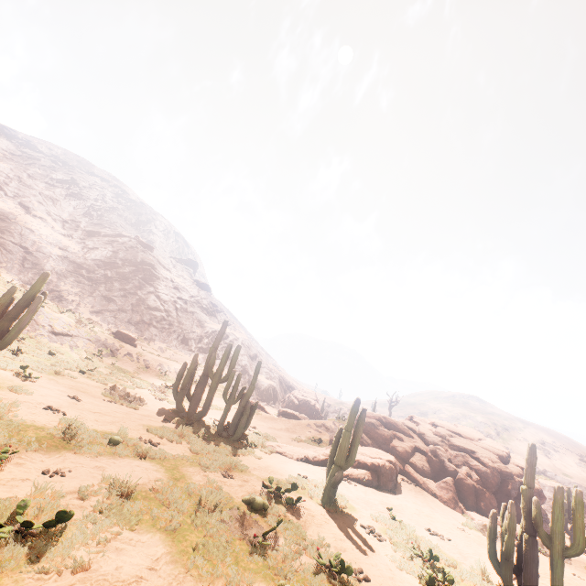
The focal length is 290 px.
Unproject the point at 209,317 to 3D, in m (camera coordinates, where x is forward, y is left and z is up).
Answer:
(55.69, 15.92, -4.61)

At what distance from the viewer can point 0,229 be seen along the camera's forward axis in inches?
1522

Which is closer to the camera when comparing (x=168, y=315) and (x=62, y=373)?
(x=62, y=373)

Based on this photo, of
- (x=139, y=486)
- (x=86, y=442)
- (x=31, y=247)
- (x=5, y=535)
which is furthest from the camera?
(x=31, y=247)

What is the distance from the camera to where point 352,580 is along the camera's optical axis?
5.86 m

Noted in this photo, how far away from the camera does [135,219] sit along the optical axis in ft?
246

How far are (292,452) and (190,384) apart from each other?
22.0 ft

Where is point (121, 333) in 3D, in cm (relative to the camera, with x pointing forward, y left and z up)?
(2869, 1681, -399)

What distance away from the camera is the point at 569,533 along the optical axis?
18.1 metres

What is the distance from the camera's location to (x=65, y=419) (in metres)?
8.37

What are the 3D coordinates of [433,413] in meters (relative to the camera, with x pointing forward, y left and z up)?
(70.62, -33.88, -29.02)

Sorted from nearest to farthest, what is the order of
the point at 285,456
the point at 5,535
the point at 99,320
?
the point at 5,535 → the point at 285,456 → the point at 99,320

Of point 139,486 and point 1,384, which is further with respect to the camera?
point 1,384

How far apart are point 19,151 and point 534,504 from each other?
9596cm

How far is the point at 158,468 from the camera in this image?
7566mm

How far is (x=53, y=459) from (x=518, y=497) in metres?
23.2

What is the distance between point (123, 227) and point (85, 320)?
46450 mm

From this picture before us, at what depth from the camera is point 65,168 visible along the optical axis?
70.7 meters

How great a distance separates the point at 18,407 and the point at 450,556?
13445 mm

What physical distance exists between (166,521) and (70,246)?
185 feet

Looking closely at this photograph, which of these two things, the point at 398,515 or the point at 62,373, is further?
the point at 62,373

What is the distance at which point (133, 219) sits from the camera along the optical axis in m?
74.4

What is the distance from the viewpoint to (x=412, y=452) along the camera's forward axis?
19.7 metres
